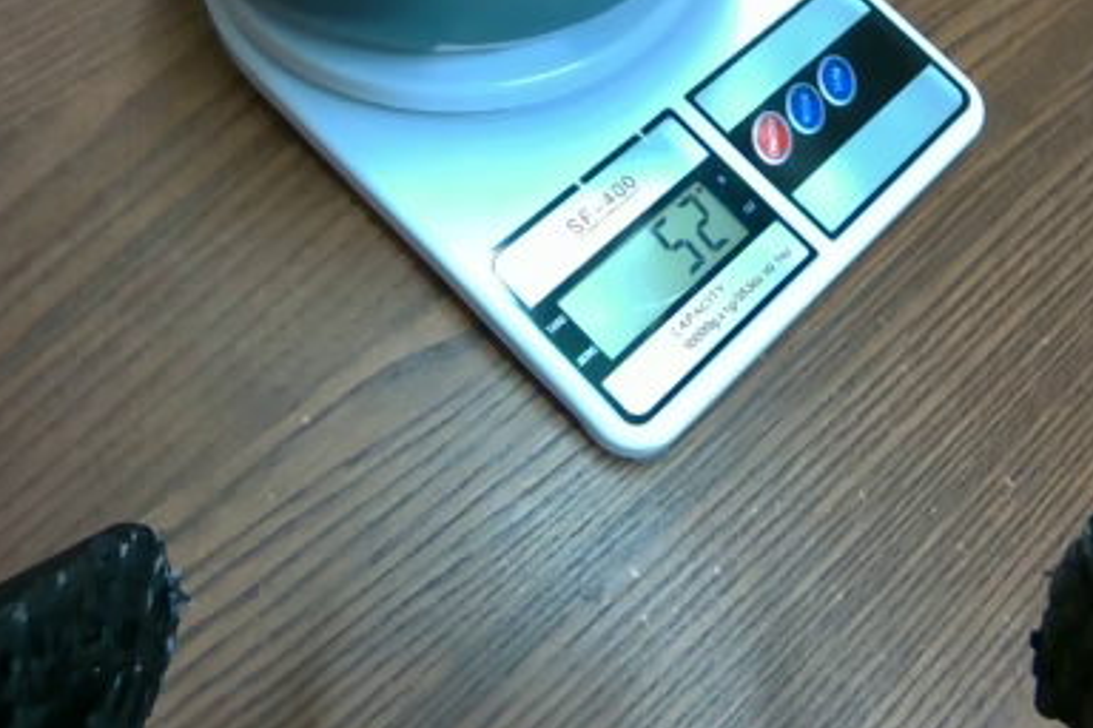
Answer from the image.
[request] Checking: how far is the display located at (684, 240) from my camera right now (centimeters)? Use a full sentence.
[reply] Relative to the camera, the display located at (684, 240) sits at a depth of 23.5 cm.
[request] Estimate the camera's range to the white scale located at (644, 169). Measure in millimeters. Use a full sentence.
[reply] Seen from the camera, the white scale located at (644, 169) lies at a depth of 240 mm.
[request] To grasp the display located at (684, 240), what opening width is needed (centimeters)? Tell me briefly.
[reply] The display located at (684, 240) is approximately 2.1 cm in width.
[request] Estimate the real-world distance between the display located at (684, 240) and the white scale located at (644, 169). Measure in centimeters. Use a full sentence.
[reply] In the real scene, the display located at (684, 240) and the white scale located at (644, 169) are separated by 2.2 cm, point to point.
